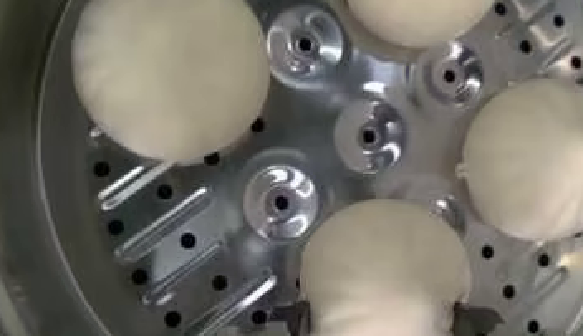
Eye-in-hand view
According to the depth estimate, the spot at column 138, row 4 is 8.0 inches from the camera.
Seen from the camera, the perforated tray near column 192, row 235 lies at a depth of 9.5 inches.
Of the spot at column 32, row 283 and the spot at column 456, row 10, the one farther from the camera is the spot at column 456, row 10.
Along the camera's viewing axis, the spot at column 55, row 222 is 8.9 inches out.
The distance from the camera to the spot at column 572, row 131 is 8.7 inches.
